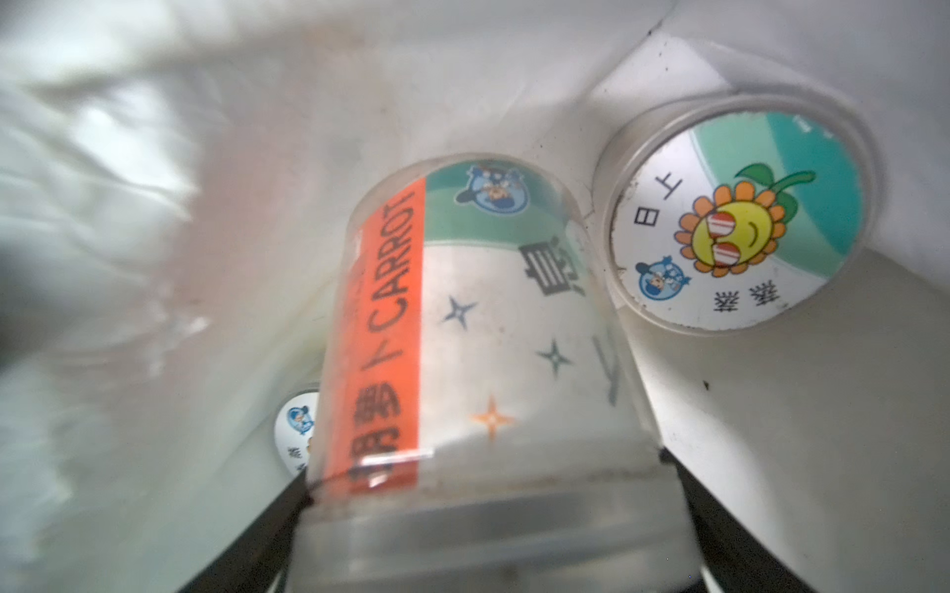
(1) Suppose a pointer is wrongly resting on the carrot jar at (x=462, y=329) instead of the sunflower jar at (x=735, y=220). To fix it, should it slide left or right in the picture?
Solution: Right.
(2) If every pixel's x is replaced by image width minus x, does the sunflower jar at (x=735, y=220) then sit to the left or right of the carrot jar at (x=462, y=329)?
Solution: Left.
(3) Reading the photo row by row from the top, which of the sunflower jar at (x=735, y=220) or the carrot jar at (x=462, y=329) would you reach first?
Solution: The sunflower jar.
